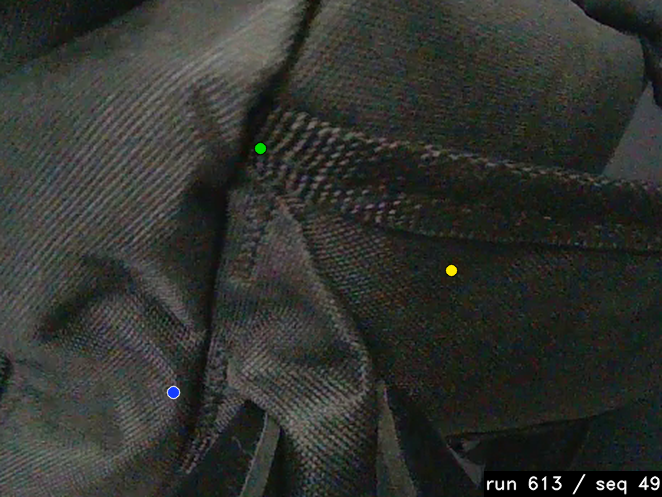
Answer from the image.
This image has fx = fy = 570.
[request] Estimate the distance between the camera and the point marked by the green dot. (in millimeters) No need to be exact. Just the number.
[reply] 79
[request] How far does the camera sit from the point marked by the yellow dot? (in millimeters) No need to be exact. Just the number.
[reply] 94
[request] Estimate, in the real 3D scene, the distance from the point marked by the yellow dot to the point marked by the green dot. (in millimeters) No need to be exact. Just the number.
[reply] 38
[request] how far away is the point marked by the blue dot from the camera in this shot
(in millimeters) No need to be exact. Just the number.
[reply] 95
